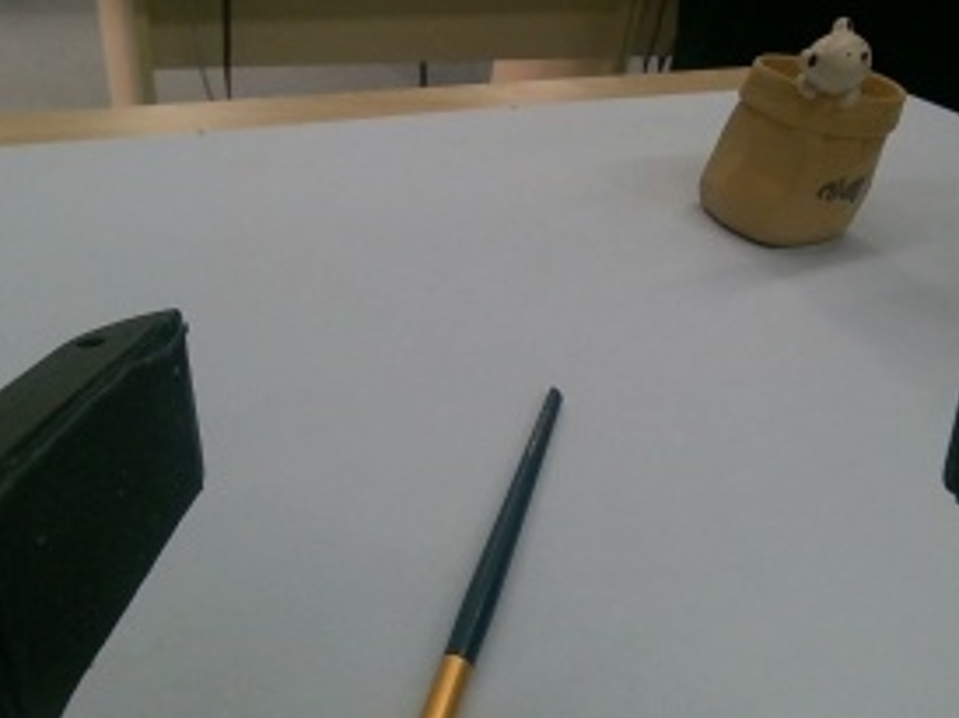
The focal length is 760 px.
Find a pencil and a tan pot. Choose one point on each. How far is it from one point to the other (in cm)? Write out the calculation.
Pencil: at (481, 600), depth ≈ 18.2 cm
Tan pot: at (789, 169), depth ≈ 35.7 cm
Difference across the image ≈ 20.0 cm
Depth difference = 35.7 − 18.2 = 17.5 cm
Distance = √(difference across the image² + depth difference²) = √(20.0² + 17.5²) = 26.6 cm
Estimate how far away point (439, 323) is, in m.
0.285
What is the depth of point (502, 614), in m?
0.186
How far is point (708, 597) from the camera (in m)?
0.200
